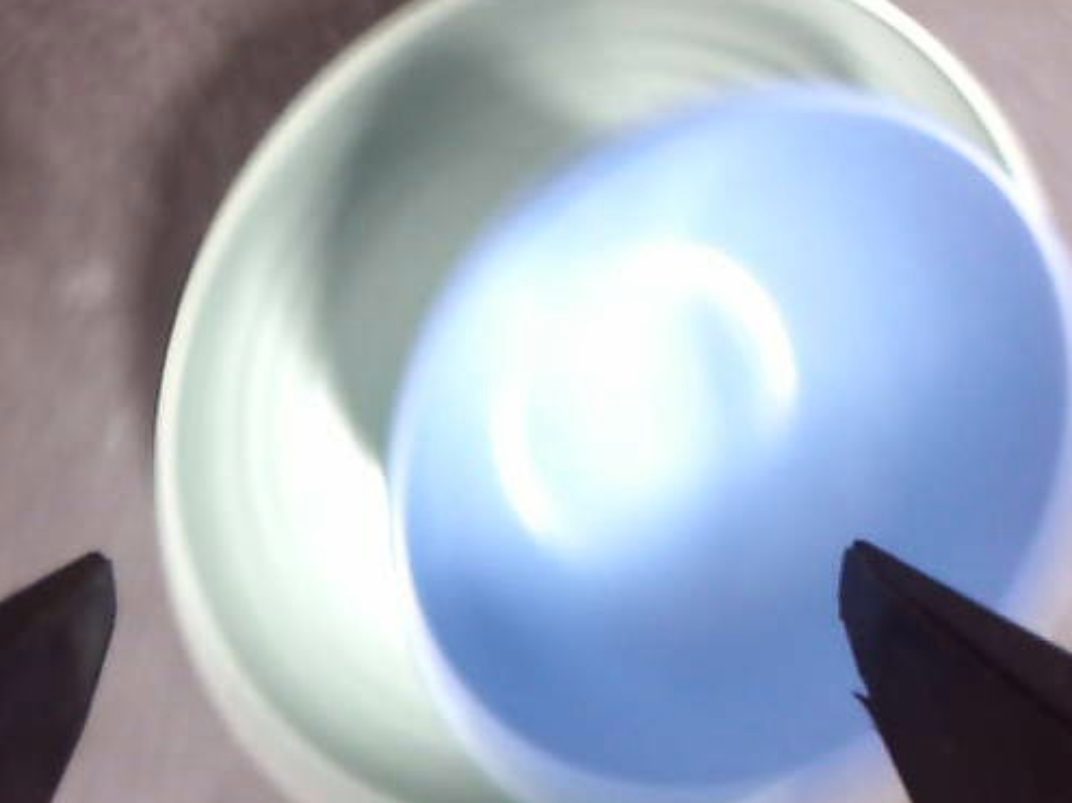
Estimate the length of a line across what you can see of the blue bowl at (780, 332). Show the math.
True size ≈ 13.4 cm
Opposite edges: (428, 671), (1036, 215)
Size in pixels = √((1036 - 428)² + (671 - 215)²) = 760 px
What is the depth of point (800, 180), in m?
0.187
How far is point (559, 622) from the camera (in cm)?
20.5
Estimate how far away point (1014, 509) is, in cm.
19.7
